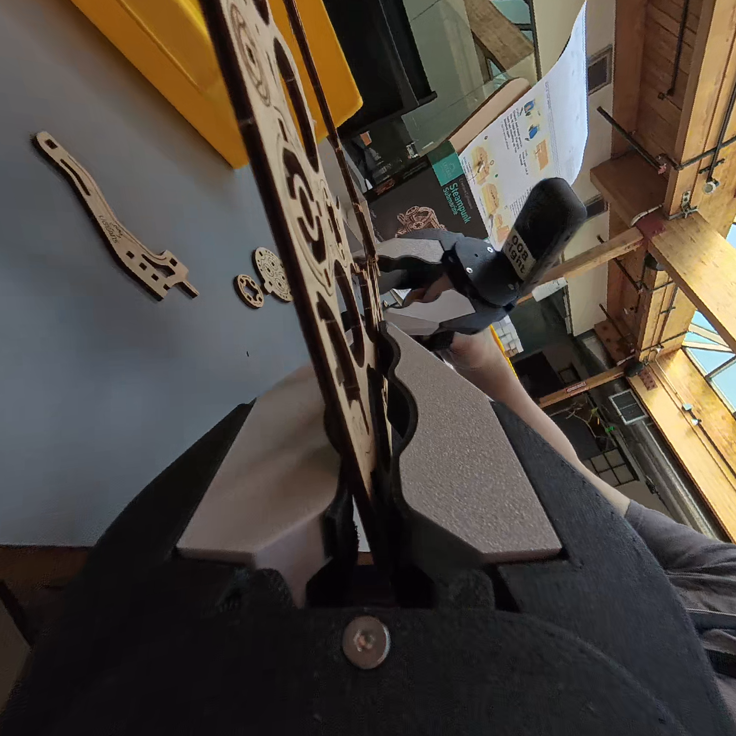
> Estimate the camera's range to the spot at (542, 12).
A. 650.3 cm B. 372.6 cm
B.
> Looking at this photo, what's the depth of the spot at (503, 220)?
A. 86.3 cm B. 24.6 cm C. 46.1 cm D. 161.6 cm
A.
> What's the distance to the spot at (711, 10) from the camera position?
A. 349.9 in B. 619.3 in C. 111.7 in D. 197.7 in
C.
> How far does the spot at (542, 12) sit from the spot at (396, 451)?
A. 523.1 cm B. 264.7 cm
A.
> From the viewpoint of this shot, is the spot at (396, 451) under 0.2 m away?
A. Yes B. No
A.
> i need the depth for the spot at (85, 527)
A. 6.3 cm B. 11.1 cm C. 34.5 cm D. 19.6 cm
B.
